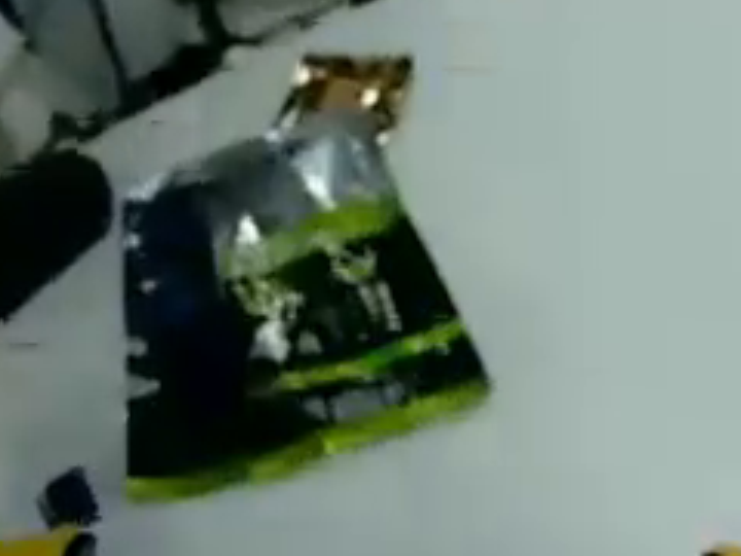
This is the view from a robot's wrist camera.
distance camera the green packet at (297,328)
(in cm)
~21.6 cm
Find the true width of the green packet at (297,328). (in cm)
~11.3 cm
